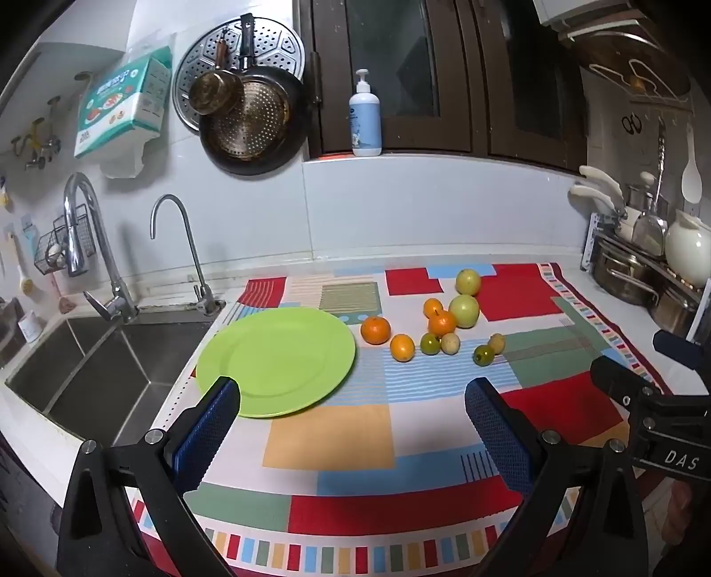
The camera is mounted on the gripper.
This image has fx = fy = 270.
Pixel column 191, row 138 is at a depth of 424 mm.
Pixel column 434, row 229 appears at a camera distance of 544 mm.
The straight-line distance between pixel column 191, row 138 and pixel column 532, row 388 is 734 mm.
